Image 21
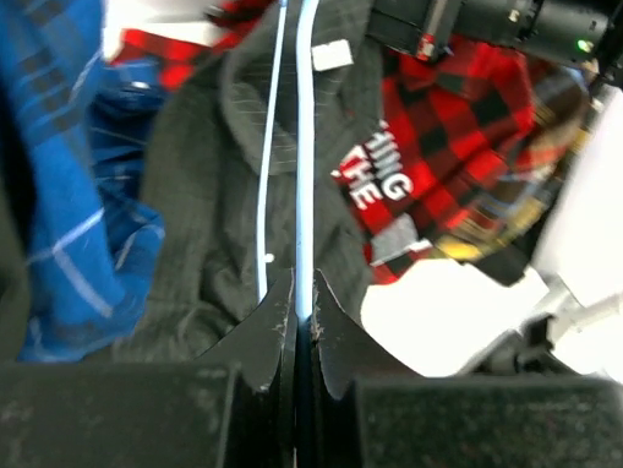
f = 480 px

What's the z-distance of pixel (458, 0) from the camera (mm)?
354 millimetres
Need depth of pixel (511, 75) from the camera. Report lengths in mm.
515 millimetres
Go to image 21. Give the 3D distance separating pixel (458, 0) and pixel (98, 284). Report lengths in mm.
319 millimetres
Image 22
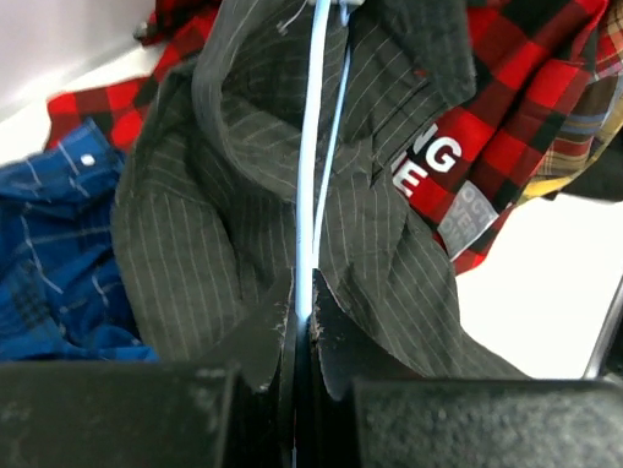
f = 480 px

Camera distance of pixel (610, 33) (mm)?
402 millimetres
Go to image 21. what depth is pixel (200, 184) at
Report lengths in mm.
536 millimetres
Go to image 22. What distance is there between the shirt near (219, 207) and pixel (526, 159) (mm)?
267 millimetres
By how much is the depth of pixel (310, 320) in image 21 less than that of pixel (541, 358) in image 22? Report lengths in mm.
429 millimetres
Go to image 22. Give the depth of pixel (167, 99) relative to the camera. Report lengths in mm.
303 millimetres
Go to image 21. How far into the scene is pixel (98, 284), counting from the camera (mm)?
257 millimetres
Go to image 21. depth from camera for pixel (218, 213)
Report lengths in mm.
560 millimetres
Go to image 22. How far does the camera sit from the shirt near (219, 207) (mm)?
383 millimetres
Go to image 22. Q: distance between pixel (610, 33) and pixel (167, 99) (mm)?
368 millimetres
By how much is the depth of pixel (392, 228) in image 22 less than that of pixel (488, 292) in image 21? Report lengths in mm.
399 millimetres
